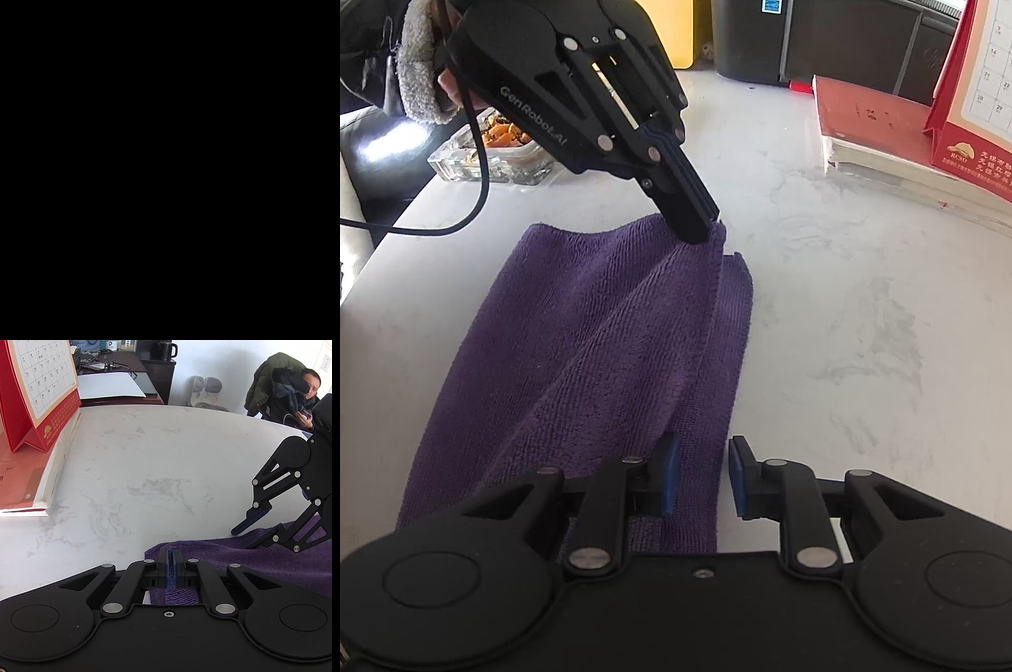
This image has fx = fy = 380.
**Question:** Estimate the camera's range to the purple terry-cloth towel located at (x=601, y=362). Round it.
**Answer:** 17 centimeters

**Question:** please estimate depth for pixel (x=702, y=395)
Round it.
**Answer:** 17 centimeters

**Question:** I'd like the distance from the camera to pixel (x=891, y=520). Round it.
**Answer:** 6 centimeters

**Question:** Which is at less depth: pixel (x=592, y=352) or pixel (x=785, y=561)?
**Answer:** Pixel (x=785, y=561)

